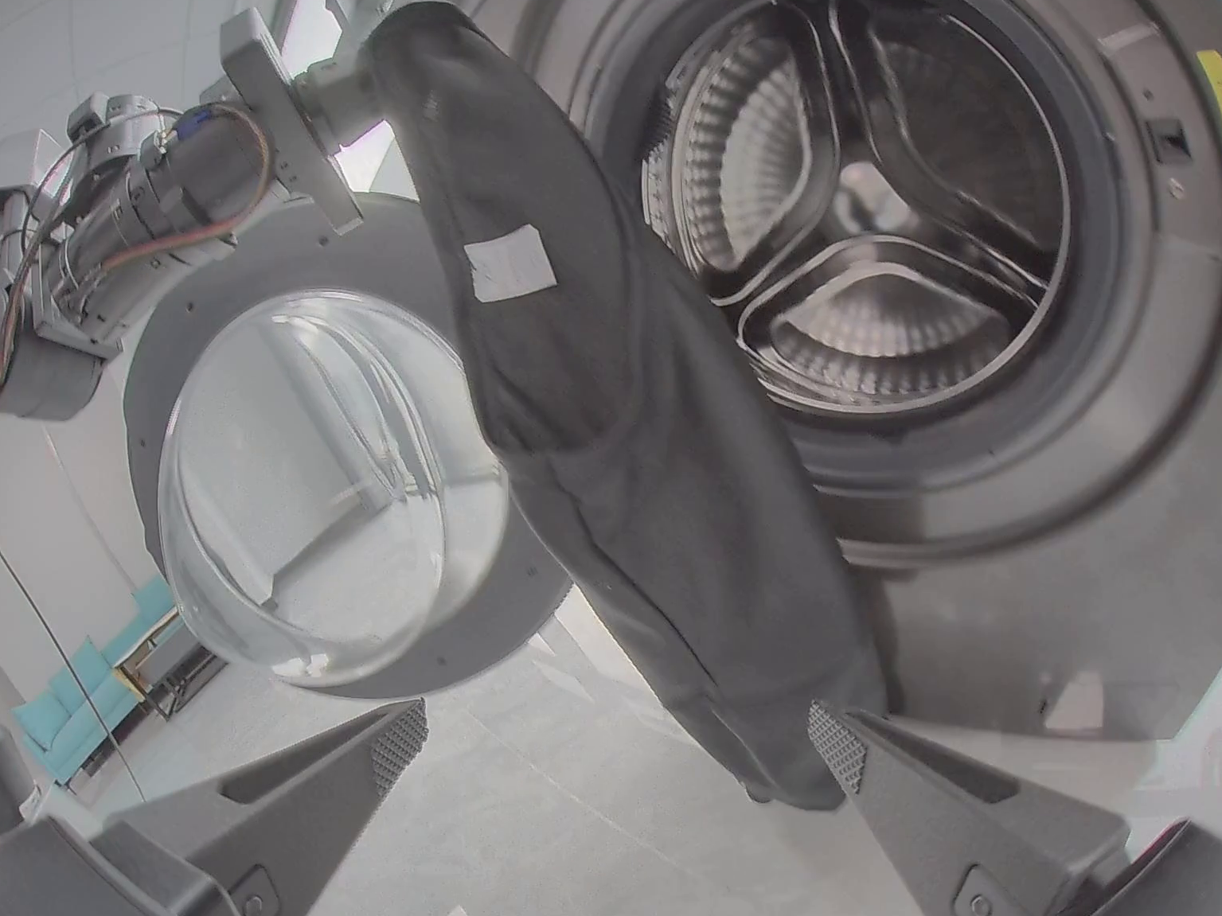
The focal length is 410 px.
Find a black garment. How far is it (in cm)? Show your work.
Location: (630, 422)
Edge pixels: (507, 470), (732, 342)
Apparent span = √((732 - 507)² + (470 - 342)²) = 259 px
Actual span ≈ 9.2 cm
Depth = focal length · actual span / apparent span = 410 · 9.2 / 259 = 14.6 cm
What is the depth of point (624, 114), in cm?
21.1
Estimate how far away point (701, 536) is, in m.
0.155
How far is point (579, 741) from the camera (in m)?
0.532
